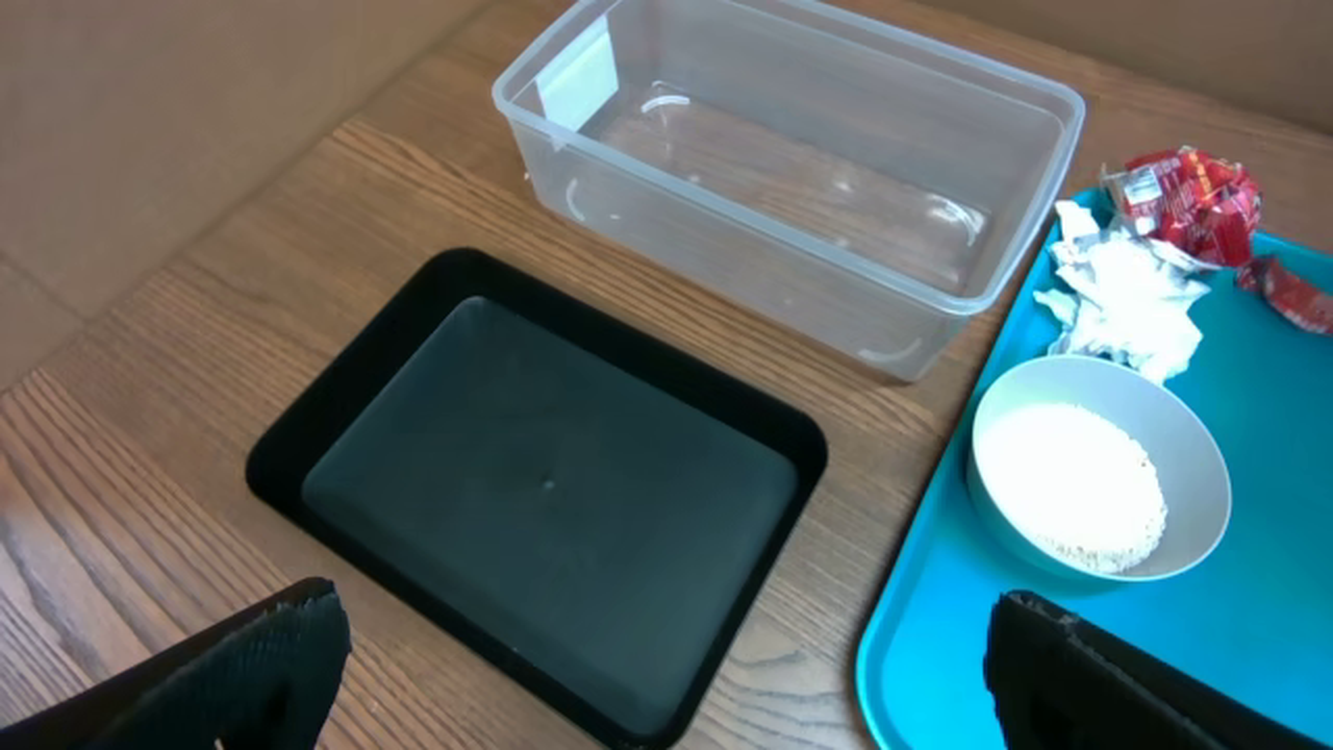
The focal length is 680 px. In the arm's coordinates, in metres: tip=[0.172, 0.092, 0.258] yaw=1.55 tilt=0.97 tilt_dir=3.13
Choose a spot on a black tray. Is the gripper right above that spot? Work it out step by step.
Black tray: at (552, 478)
Going straight down, the gripper lands at: (671, 718)
Offset right in the picture ≈ -0.070 m
Offset up in the picture ≈ 0.125 m
Picture right, in the arm's axes = (cos(yaw), sin(yaw)) = (cos(1.55), sin(1.55)) = (0.021, 1.000)
Picture up, in the arm's axes = (-sin(yaw), cos(yaw)) = (-1.000, 0.021)
Move = offset right × picture right + offset up × picture up = -0.070 × (0.021, 1.000) + 0.125 × (-1.000, 0.021) = (-0.126, -0.067) m
Goal = tip + move = (0.172, 0.092) + (-0.126, -0.067) = (0.046, 0.025) m
Length of the move = √((-0.126)² + (-0.067)²) = 0.143 m
Lined up (within 0.02 m)? 0.143 ≥ 0.02, so no
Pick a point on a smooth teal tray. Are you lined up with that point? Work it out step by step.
Smooth teal tray: at (1234, 621)
Going straight down, the gripper lands at: (671, 718)
Offset right in the picture ≈ 0.283 m
Offset up in the picture ≈ 0.043 m
Picture right, in the arm's axes = (cos(yaw), sin(yaw)) = (cos(1.55), sin(1.55)) = (0.021, 1.000)
Picture up, in the arm's axes = (-sin(yaw), cos(yaw)) = (-1.000, 0.021)
Move = offset right × picture right + offset up × picture up = 0.283 × (0.021, 1.000) + 0.043 × (-1.000, 0.021) = (-0.037, 0.284) m
Goal = tip + move = (0.172, 0.092) + (-0.037, 0.284) = (0.135, 0.376) m
Length of the move = √((-0.037)² + 0.284²) = 0.286 m
Lined up (within 0.02 m)? 0.286 ≥ 0.02, so no
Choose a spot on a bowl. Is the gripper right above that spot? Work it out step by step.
Bowl: at (1067, 378)
Going straight down, the gripper lands at: (671, 718)
Offset right in the picture ≈ 0.217 m
Offset up in the picture ≈ 0.165 m
Picture right, in the arm's axes = (cos(yaw), sin(yaw)) = (cos(1.55), sin(1.55)) = (0.021, 1.000)
Picture up, in the arm's axes = (-sin(yaw), cos(yaw)) = (-1.000, 0.021)
Move = offset right × picture right + offset up × picture up = 0.217 × (0.021, 1.000) + 0.165 × (-1.000, 0.021) = (-0.160, 0.220) m
Goal = tip + move = (0.172, 0.092) + (-0.160, 0.220) = (0.012, 0.312) m
Length of the move = √((-0.160)² + 0.220²) = 0.272 m
Lined up (within 0.02 m)? 0.272 ≥ 0.02, so no
